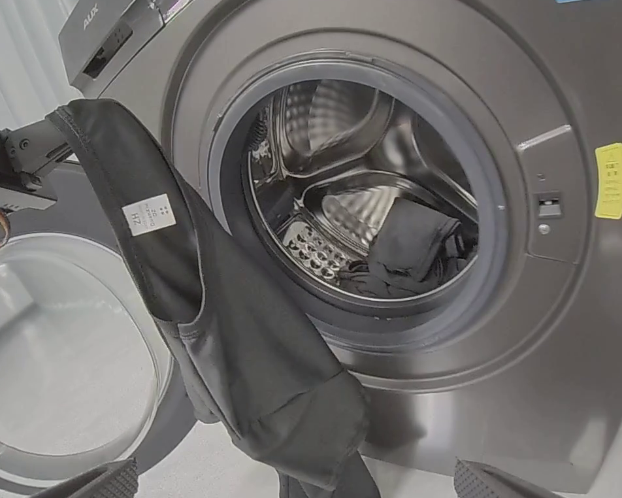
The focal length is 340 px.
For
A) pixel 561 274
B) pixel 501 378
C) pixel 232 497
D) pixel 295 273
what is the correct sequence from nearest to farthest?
pixel 561 274 < pixel 501 378 < pixel 295 273 < pixel 232 497

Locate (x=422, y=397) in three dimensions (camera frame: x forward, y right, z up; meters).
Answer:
(0.399, 0.146, -0.187)

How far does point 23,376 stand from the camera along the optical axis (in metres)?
0.316

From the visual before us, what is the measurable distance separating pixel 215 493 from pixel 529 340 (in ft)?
2.170

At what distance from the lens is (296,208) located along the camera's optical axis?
2.350 ft

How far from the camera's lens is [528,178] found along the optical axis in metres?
0.234

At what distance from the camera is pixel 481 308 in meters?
0.304

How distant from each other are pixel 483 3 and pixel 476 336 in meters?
0.289

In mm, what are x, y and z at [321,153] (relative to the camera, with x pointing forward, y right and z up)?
(639, 21, 182)

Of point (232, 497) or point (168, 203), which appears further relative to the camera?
point (232, 497)

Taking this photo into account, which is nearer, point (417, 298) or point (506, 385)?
point (506, 385)

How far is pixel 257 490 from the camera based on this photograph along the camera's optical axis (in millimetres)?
567

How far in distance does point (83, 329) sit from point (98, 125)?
28.3 cm

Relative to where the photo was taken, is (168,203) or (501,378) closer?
(168,203)

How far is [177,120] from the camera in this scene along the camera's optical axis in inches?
14.57

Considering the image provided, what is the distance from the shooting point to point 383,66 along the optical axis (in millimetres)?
244

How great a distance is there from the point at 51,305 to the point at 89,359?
85 millimetres

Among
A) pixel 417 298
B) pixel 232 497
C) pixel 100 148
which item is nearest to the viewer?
pixel 100 148

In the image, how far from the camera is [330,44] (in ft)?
0.837

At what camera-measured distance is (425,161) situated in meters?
0.544

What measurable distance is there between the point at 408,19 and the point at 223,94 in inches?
7.44

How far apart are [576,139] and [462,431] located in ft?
1.221

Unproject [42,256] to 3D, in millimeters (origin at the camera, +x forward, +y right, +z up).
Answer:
(321, -306, 0)
